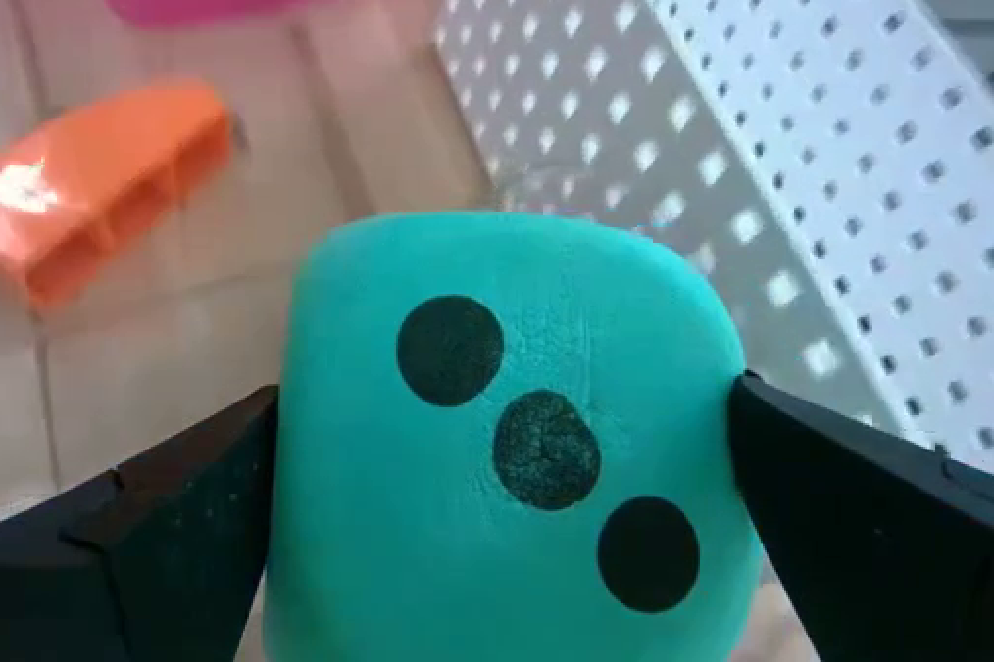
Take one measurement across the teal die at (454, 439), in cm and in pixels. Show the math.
Actual size ~ 6.7 cm
Opposite edges: (279, 439), (726, 439)
Apparent size = 726 - 279 = 447 px
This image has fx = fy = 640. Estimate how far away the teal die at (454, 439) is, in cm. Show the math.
Distance = focal length * actual size / apparent size = 640 * 6.7 / 447 = 9.6 cm
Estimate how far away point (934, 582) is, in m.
0.065
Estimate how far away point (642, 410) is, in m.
0.097
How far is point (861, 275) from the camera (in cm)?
29.2
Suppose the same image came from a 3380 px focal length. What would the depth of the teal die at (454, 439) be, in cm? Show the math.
Distance = focal length * actual size / apparent size = 3380 * 6.7 / 447 = 50.7 cm
